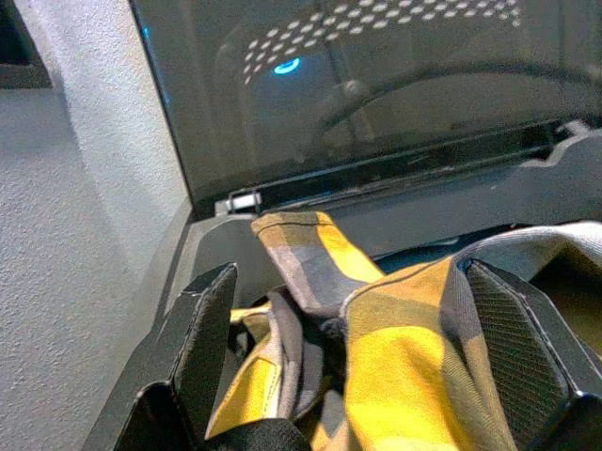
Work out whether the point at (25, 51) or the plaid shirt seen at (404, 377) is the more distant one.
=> the point at (25, 51)
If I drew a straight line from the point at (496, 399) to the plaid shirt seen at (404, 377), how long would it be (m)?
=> 0.022 metres
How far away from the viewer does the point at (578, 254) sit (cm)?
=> 10.8 centimetres
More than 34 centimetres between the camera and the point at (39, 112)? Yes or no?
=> yes
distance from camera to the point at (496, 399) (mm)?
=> 90 millimetres
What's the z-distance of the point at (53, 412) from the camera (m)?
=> 0.340 metres
